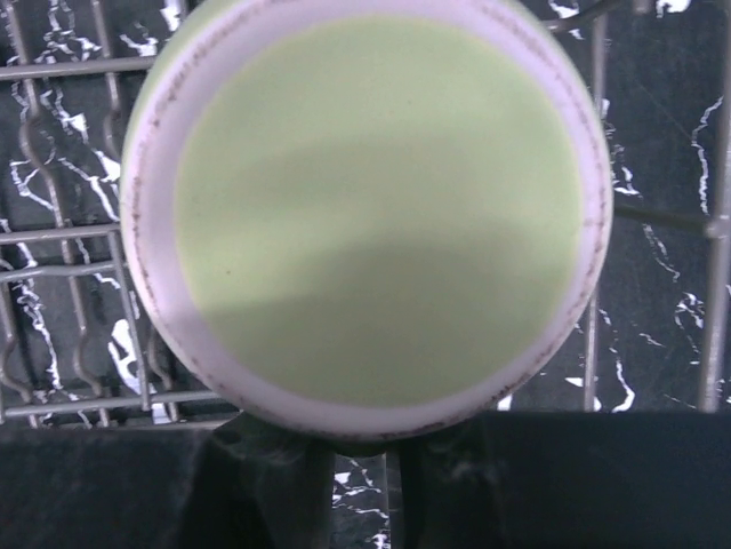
(1) How far away from the viewer does the spot at column 9, row 295 sit? [cm]
Solution: Roughly 19.7 cm from the viewpoint.
(2) How much extra depth does the spot at column 360, row 332 have over the spot at column 618, row 472? [cm]
Solution: The spot at column 360, row 332 is farther by 4.0 cm.
(3) What's the spatial distance between the spot at column 9, row 295 and the spot at column 465, row 252? [cm]
Solution: My estimate is 20.0 cm.
